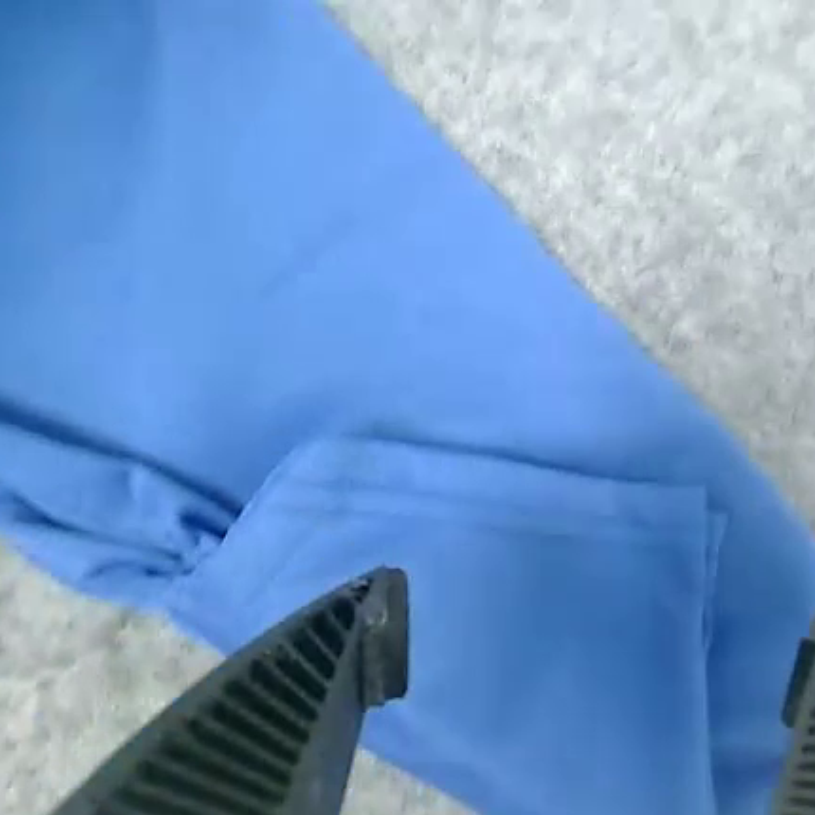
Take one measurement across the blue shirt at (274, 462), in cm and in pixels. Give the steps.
Physical size ≈ 13.1 cm
Edges: (127, 604), (521, 226)
Size in pixels = √((521 - 127)² + (604 - 226)²) = 546 px
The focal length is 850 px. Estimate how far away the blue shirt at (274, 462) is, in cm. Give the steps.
Distance = focal length · physical size / size in pixels = 850 · 13.1 / 546 = 20.4 cm
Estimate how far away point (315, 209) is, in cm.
20.7
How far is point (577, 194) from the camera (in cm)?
22.4
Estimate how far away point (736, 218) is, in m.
0.236
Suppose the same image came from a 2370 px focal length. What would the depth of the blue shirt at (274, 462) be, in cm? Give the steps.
Distance = focal length · physical size / size in pixels = 2370 · 13.1 / 546 = 56.9 cm
